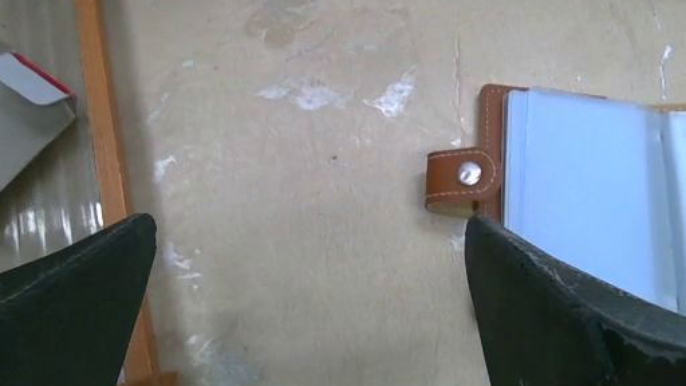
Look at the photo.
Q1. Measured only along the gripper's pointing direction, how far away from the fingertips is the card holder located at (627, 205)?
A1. 0.04 metres.

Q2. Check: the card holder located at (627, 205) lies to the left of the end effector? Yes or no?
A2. No.

